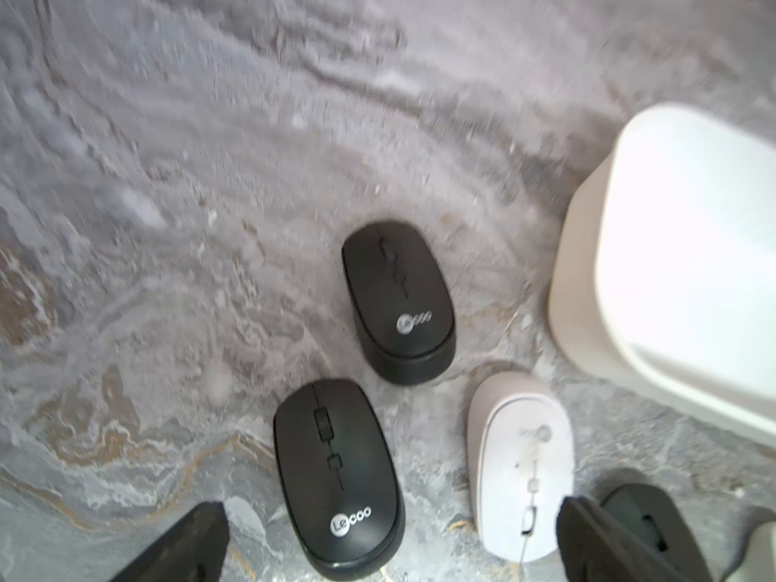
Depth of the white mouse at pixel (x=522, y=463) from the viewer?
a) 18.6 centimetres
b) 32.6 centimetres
a)
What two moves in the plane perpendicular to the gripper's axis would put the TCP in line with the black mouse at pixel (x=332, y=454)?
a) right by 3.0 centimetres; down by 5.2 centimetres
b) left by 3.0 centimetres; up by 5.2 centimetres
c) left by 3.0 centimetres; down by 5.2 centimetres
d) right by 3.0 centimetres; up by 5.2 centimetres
c)
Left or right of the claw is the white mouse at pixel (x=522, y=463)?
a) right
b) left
a)
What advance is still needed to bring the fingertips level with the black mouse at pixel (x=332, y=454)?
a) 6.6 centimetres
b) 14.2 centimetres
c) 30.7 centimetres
a)
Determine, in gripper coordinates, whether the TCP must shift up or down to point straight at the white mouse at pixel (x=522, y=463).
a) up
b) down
b)
